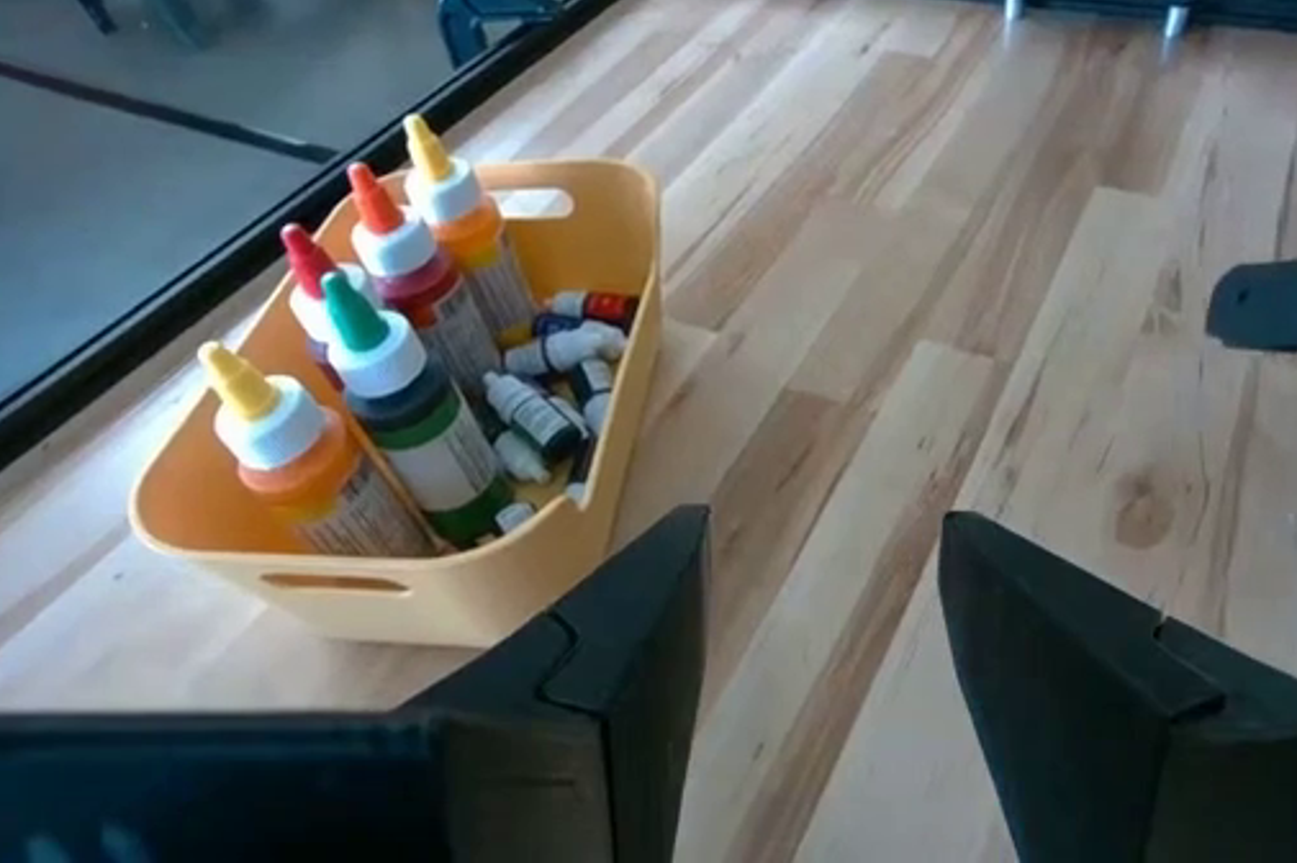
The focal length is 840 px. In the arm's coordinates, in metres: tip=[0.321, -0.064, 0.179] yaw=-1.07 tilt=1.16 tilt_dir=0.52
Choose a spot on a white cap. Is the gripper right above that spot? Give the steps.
White cap: pixel (270, 440)
Where the gripper would land: below the image
Offset right in the image ≈ -0.164 m
Offset up in the image ≈ 0.109 m
Image right, in the arm's axes = (cos(yaw), sin(yaw)) = (cos(-1.07), sin(-1.07)) = (0.480, -0.877)
Image up, in the arm's axes = (-sin(yaw), cos(yaw)) = (0.877, 0.480)
Move = offset right × image right + offset up × image up = -0.164 × (0.480, -0.877) + 0.109 × (0.877, 0.480) = (0.017, 0.196) m
New position = tip + move = (0.321, -0.064) + (0.017, 0.196) = (0.338, 0.132) m
Length of the move = √(0.017² + 0.196²) = 0.197 m
Lined up (within 0.02 m)? 0.197 ≥ 0.02, so no
